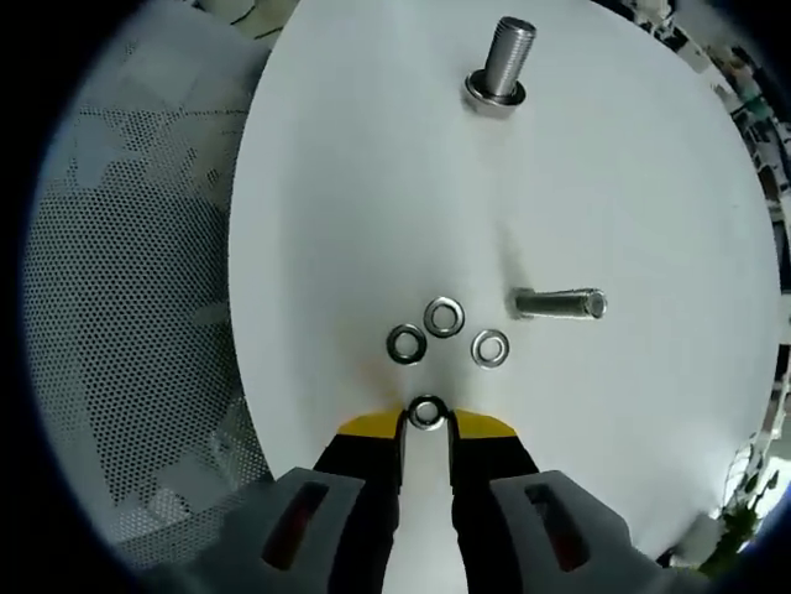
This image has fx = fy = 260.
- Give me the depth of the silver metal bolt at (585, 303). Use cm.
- 6.6 cm.
